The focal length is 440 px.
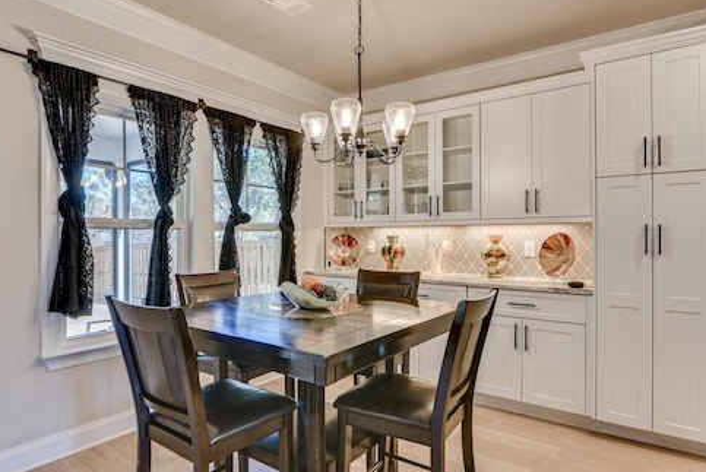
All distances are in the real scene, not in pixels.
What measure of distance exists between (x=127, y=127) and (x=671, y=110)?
11.5 ft

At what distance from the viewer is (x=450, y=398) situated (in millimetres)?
1697

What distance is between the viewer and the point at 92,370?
281cm

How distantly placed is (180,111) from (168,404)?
7.40ft

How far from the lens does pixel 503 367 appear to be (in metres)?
3.24

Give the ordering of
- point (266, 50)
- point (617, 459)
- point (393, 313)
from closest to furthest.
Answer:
point (393, 313)
point (617, 459)
point (266, 50)

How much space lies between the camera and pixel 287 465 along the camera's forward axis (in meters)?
1.79

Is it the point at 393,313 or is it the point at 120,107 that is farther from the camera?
the point at 120,107

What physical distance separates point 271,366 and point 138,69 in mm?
2383

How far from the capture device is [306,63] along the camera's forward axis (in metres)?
3.91

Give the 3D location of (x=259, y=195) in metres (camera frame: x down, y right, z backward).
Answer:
(-0.37, -0.84, -4.02)

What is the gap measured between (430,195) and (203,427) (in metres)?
2.84

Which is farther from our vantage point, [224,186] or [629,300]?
[224,186]

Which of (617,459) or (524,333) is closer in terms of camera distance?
(617,459)

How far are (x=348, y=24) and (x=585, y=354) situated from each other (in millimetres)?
2793

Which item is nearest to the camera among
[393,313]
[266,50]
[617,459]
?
[393,313]

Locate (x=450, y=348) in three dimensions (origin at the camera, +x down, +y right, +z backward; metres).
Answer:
(0.41, 0.36, -1.60)

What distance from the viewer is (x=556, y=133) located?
10.7ft

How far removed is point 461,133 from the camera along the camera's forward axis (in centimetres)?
376

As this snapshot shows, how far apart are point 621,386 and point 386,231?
2439 mm

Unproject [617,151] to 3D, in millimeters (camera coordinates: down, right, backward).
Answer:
(-543, 1700, -2832)

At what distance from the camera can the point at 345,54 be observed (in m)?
3.71

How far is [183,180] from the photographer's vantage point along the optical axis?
10.6 feet
